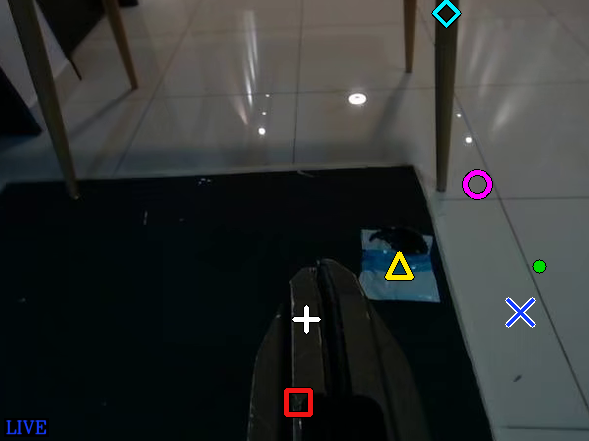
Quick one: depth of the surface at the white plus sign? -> About 8cm
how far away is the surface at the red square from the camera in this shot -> About 7cm
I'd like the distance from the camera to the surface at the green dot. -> About 91cm
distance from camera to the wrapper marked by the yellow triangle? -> About 91cm
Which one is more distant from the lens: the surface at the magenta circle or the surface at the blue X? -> The surface at the magenta circle
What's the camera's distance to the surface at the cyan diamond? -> About 81cm
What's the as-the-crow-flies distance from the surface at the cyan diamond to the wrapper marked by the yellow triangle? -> About 53cm
